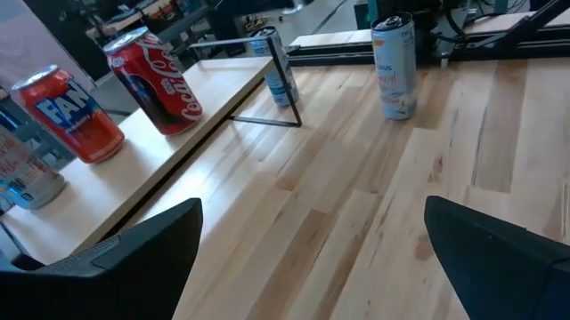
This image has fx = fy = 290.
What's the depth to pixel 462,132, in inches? 16.6
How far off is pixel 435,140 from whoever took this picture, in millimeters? 427
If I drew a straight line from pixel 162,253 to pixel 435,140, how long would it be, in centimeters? 43.5
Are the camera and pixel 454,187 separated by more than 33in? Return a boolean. False
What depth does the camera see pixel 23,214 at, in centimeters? 36.5
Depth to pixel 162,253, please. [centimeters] 7.9
